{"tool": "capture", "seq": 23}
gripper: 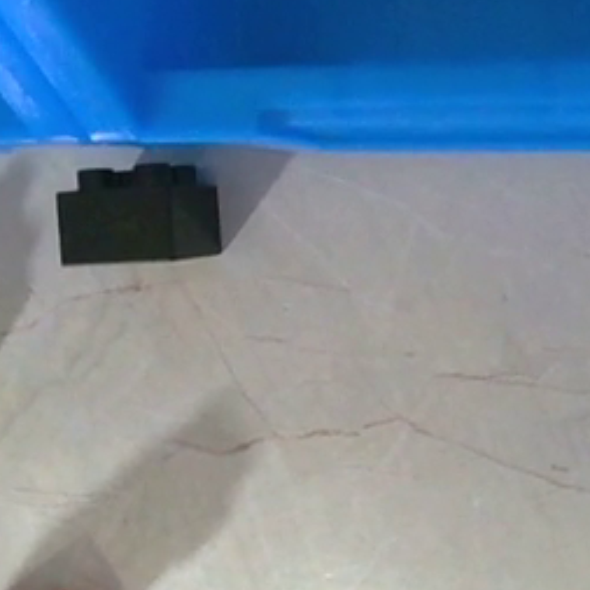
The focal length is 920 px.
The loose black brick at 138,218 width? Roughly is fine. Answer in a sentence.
It's about 1 in across.
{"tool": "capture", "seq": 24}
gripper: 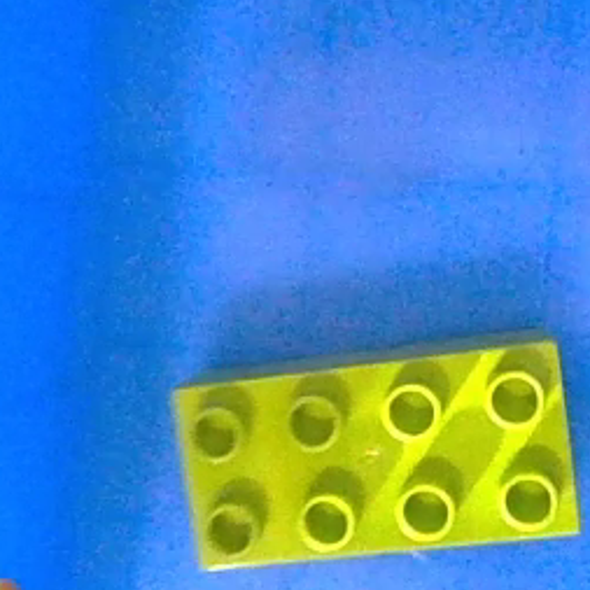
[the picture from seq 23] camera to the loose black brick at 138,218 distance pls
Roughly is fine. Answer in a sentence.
It's 9 in away.
